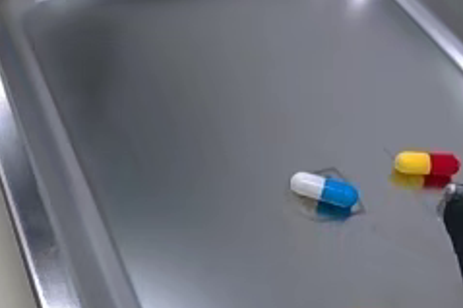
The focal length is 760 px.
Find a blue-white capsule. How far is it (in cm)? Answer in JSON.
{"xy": [328, 190], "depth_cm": 23.4}
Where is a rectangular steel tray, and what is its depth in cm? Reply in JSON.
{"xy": [173, 55], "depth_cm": 28.5}
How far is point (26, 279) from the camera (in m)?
0.215
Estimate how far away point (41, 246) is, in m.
0.192
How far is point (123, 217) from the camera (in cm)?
23.0
